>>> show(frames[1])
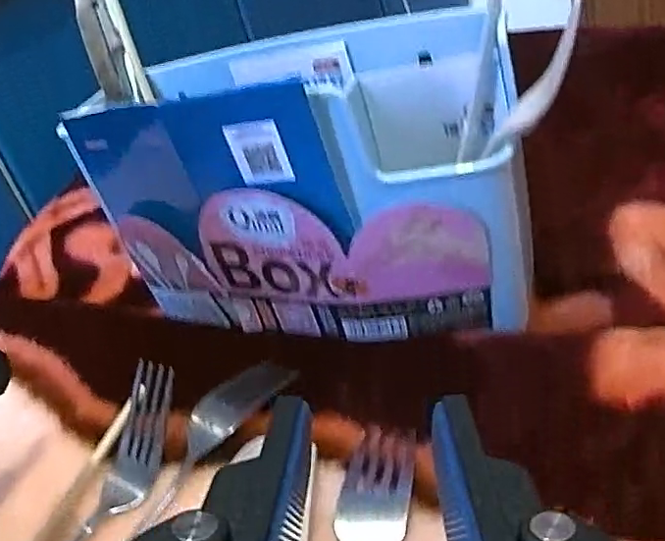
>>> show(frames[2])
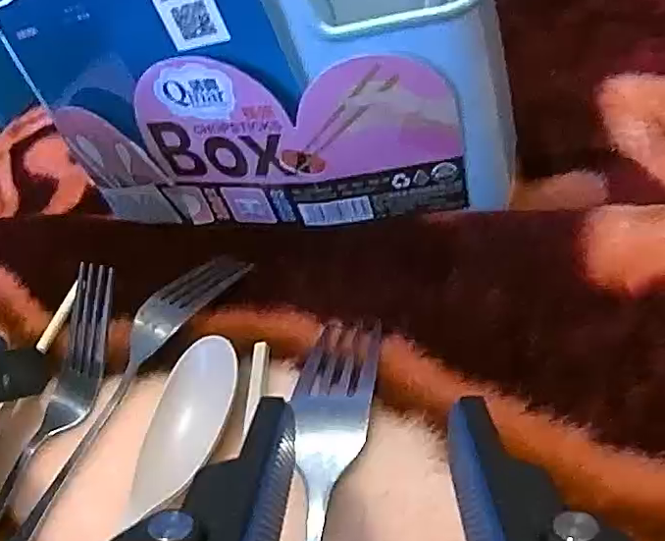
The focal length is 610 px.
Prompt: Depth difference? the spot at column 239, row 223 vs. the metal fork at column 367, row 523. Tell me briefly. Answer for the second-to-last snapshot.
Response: By about 1.6 inches.

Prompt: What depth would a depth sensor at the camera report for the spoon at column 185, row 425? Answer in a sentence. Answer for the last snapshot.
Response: I'd say 6.9 inches.

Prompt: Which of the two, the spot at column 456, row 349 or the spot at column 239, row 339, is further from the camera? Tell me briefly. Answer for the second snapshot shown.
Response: Probably the spot at column 239, row 339.

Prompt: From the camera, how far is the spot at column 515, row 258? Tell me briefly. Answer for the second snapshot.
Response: Depth: 7.3 inches.

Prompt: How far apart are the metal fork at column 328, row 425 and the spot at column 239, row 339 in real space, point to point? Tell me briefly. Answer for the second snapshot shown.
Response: 1.9 inches or so.

